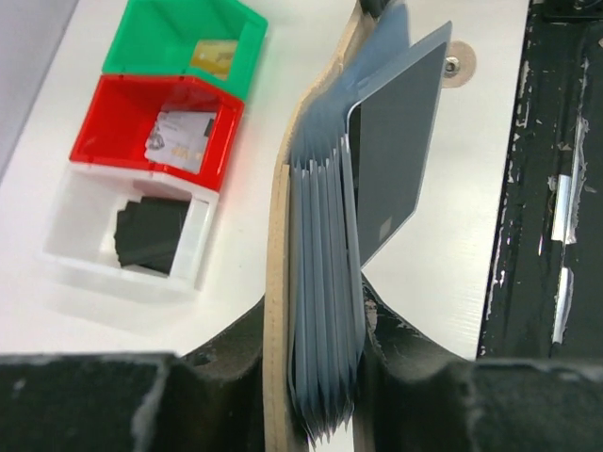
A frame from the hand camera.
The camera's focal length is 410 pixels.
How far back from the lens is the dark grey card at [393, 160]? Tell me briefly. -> Close to 144 mm.
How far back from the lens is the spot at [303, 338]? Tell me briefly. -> Close to 80 mm.
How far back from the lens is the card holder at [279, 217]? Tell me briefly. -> Close to 81 mm.
